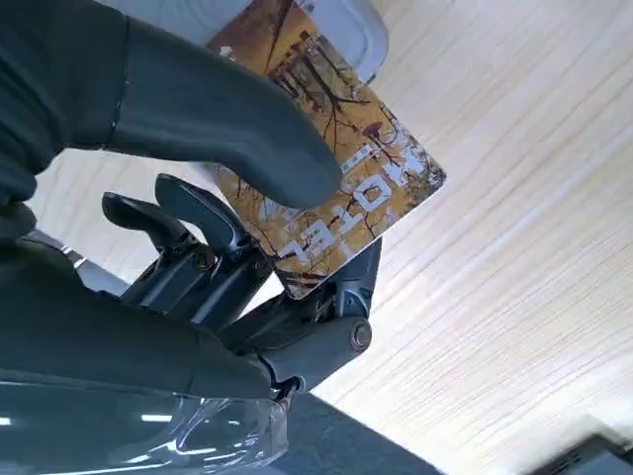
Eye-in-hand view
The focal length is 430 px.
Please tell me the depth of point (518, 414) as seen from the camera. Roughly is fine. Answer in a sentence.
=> From the lens, point (518, 414) is about 281 millimeters away.
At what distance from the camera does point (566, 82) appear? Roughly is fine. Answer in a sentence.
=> The camera is separated from point (566, 82) by 173 millimeters.
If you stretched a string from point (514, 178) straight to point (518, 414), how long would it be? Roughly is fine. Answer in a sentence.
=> Going straight from point (514, 178) to point (518, 414) covers 175 millimeters.
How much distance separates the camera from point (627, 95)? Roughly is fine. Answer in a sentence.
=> The distance between the camera and point (627, 95) comes out to 174 millimeters.
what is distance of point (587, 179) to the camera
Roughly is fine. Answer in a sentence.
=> Point (587, 179) is at a depth of 195 millimeters.
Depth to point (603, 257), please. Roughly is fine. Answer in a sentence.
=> In camera coordinates, point (603, 257) has a depth of 216 millimeters.
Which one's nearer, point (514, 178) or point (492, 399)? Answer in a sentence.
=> Of point (514, 178) and point (492, 399), the camera is closer to point (514, 178).
